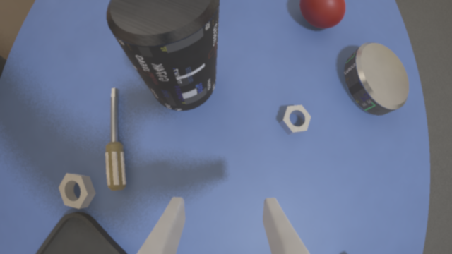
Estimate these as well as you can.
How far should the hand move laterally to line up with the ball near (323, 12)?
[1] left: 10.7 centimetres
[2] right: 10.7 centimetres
2
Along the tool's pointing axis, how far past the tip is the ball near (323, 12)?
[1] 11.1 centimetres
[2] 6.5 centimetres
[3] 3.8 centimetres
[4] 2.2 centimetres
1
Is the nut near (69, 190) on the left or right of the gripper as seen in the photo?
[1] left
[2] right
1
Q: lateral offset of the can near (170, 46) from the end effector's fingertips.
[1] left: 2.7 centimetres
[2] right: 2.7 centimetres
1
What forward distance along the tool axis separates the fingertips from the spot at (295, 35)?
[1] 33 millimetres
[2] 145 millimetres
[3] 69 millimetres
2
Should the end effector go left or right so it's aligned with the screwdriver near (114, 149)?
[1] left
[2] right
1
